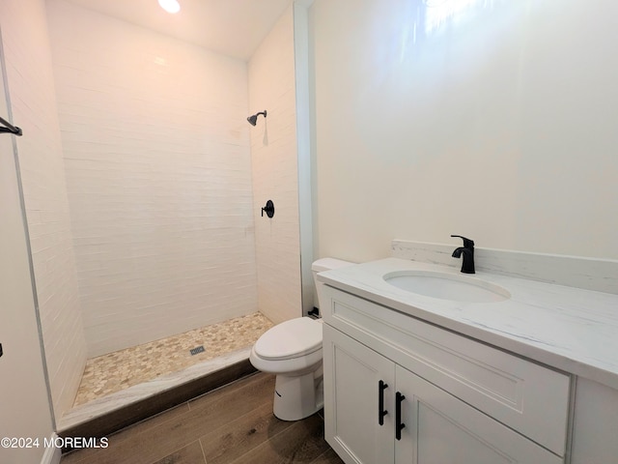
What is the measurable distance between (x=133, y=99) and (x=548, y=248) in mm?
2645

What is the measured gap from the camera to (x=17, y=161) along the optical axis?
3.38 feet

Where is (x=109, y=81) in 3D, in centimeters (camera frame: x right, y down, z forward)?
(-147, -111, 171)

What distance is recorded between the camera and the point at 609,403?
15.3 inches

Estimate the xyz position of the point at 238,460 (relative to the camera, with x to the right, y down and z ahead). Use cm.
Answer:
(-33, 107, 108)

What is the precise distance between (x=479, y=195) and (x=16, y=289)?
1.87m

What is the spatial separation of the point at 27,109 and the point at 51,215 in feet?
1.82

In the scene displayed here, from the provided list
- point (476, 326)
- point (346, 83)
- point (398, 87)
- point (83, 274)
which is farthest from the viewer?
point (83, 274)

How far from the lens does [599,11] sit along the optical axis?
68cm

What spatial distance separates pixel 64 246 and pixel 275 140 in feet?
5.35

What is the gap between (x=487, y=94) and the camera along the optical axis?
2.95 feet

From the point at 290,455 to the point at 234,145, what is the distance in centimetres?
232

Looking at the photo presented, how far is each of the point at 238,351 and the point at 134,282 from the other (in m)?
1.03

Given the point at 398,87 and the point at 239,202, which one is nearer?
the point at 398,87

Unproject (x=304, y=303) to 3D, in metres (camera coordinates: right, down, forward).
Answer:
(-0.03, 0.55, 1.81)

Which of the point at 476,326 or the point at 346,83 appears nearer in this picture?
the point at 476,326

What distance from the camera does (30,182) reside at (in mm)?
1131

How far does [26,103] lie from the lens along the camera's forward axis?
1144mm

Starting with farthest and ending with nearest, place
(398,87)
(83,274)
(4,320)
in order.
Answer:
(83,274)
(398,87)
(4,320)

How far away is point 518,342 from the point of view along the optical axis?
465 millimetres

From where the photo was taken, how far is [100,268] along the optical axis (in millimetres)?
1770

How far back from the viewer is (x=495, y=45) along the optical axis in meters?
0.87

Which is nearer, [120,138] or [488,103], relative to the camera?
[488,103]
